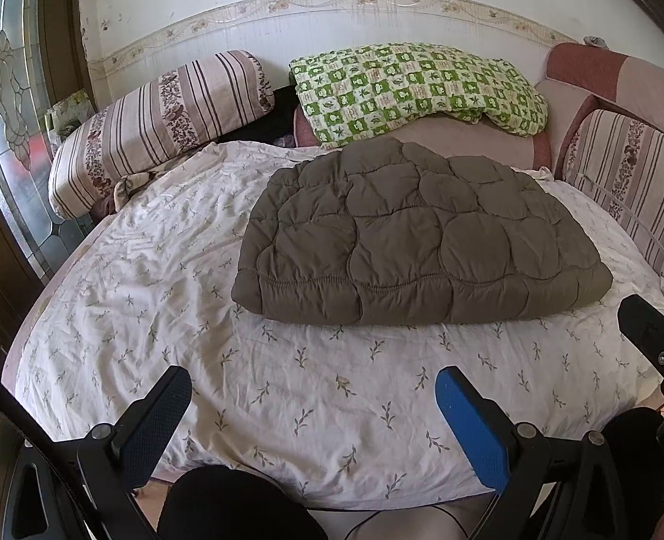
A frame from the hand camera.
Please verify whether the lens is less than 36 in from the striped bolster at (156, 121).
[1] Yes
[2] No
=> 1
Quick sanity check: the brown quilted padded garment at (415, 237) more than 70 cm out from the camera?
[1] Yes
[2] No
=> 2
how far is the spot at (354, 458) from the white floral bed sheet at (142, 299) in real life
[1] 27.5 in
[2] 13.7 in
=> 2
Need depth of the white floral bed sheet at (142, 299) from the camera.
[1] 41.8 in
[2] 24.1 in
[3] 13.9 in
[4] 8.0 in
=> 3
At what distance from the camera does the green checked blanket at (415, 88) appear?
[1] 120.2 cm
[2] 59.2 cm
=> 2
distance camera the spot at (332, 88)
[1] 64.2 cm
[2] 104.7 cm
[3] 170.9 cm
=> 1
